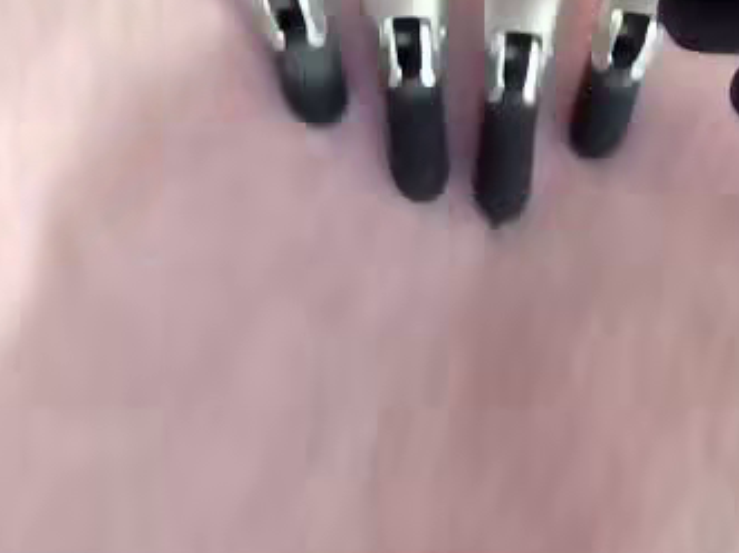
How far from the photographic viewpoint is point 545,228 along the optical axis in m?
0.146

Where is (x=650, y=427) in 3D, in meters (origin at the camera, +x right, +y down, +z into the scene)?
(0.057, 0.031, 0.131)

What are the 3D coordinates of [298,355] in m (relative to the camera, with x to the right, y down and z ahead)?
(-0.015, 0.017, 0.149)

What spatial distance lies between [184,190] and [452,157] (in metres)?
0.058

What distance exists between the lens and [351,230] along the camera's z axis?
0.497 feet

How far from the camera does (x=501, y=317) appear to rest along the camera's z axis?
0.146 meters

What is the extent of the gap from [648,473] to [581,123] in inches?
3.26

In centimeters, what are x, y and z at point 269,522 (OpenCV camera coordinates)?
(-1.9, 4.9, 14.3)

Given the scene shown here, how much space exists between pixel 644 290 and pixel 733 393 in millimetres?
27

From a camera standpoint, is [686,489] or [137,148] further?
[137,148]

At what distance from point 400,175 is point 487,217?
0.022 metres

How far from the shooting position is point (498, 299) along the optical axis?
0.480ft

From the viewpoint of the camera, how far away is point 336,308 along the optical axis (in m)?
0.150

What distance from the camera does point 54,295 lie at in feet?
0.492

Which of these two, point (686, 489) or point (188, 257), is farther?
point (188, 257)

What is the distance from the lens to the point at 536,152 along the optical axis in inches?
6.46

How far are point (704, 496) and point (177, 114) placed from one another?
13.3 cm

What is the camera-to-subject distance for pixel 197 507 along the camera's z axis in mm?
144

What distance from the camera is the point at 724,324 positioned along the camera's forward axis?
13.0cm
